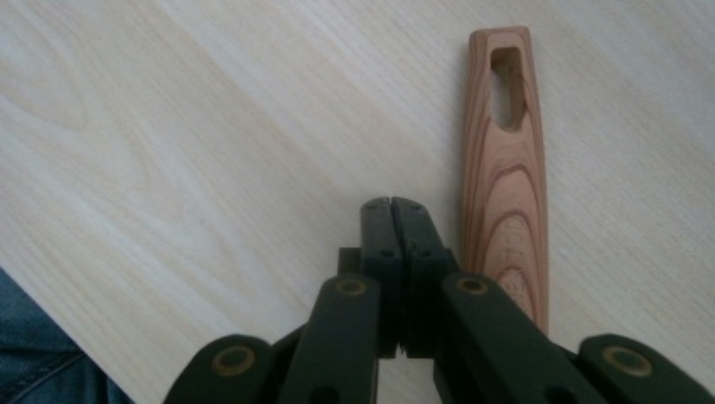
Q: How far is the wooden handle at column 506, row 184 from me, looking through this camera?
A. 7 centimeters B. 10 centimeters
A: B
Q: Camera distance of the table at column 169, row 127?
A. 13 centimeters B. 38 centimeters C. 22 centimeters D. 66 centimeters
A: A
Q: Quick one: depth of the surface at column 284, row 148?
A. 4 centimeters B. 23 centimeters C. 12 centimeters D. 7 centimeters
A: C
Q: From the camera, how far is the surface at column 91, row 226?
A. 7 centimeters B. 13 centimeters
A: B
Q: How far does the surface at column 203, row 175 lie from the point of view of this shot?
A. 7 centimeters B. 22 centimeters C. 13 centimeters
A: C
